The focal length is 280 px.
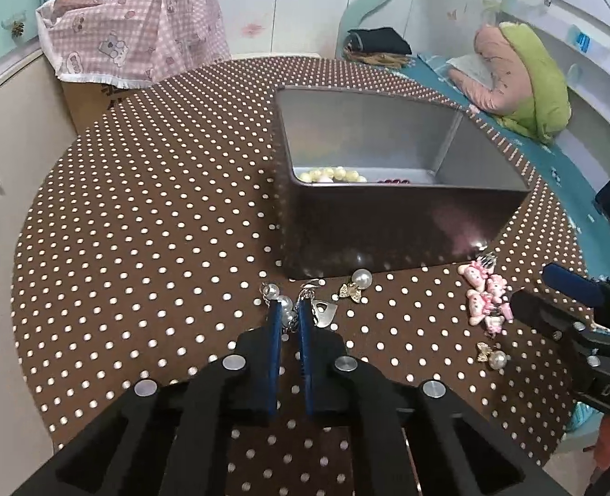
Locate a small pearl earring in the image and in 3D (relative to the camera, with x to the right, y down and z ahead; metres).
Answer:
(494, 357), at (0.112, 0.065, 0.133)

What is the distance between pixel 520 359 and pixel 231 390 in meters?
0.179

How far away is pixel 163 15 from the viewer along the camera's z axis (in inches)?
20.98

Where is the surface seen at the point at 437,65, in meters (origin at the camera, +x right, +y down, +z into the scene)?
(0.838, -1.108, 1.361)

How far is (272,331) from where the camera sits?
9.5 cm

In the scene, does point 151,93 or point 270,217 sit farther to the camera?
point 151,93

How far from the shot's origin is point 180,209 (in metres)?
0.180

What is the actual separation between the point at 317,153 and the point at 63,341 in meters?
0.212

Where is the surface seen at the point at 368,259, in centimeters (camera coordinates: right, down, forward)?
(3.5, 0.6, 15.3)

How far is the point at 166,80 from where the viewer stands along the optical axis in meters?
0.311

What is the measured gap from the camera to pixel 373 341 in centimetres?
14.2

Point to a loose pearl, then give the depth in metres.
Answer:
[361,279], 0.154 metres

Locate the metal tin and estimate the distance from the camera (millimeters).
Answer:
(383, 223), 128 millimeters

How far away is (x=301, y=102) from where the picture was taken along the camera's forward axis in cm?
16.6

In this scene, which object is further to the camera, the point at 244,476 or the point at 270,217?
the point at 270,217

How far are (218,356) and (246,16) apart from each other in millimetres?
1655

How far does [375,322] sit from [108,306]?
151mm

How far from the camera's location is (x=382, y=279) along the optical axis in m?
0.165

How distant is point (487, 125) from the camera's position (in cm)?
33.6

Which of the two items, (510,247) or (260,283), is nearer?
(260,283)

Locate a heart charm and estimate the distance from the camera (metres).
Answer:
(325, 313), 0.147 metres
